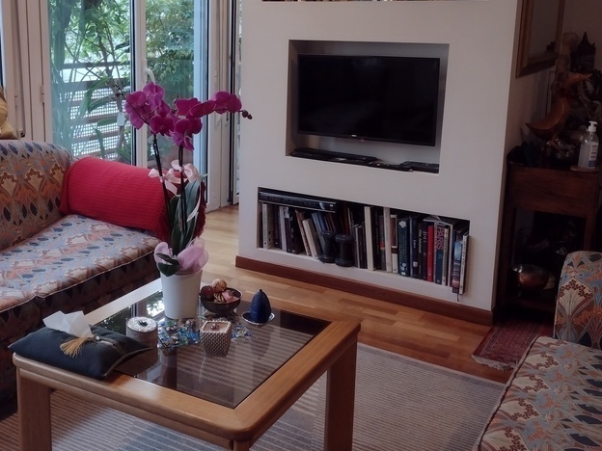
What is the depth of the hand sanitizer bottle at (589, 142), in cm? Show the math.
Opposite edges: (593, 120), (586, 169)
Real size ≈ 21.9 cm
Size in the image = √((593 − 586)² + (169 − 120)²) = 49 px
Focal length ≈ 770 px
Depth = focal length × real size / size in the image = 770 × 21.9 / 49 = 344.1 cm
